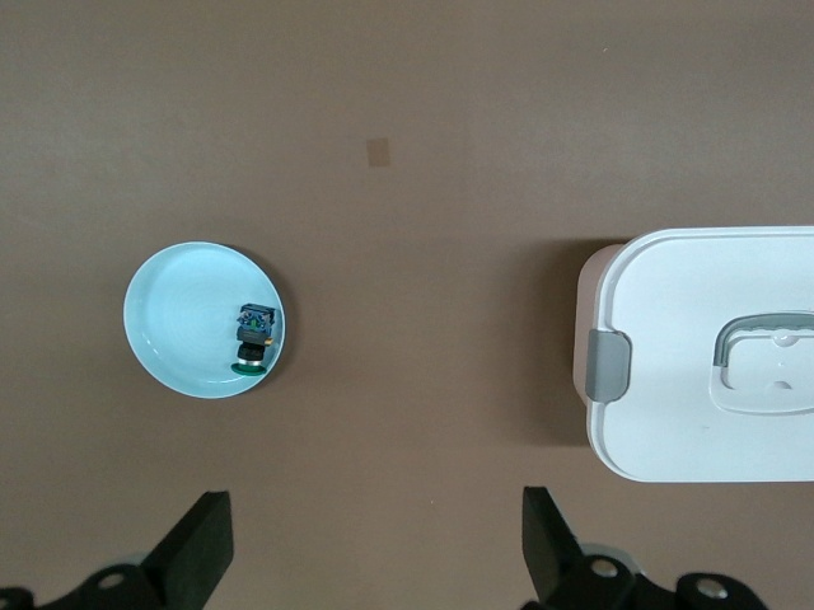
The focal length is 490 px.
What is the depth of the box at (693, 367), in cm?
44.9
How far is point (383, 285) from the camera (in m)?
0.57
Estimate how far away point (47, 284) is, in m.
0.57
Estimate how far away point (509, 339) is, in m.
0.59
